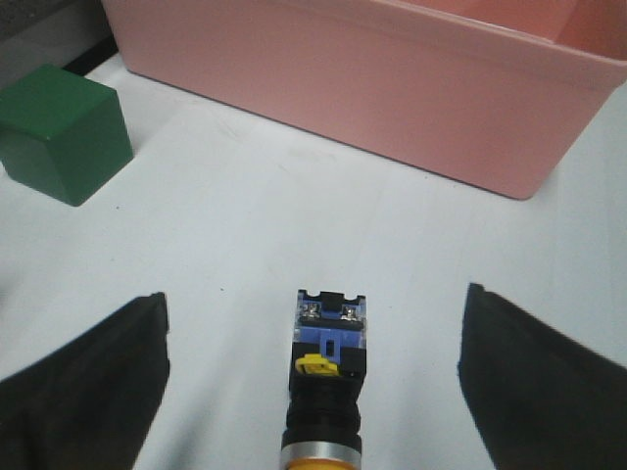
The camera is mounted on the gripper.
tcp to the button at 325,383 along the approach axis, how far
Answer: 5.0 cm
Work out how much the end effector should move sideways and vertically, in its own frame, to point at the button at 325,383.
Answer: 0.5 cm right / 5.0 cm down
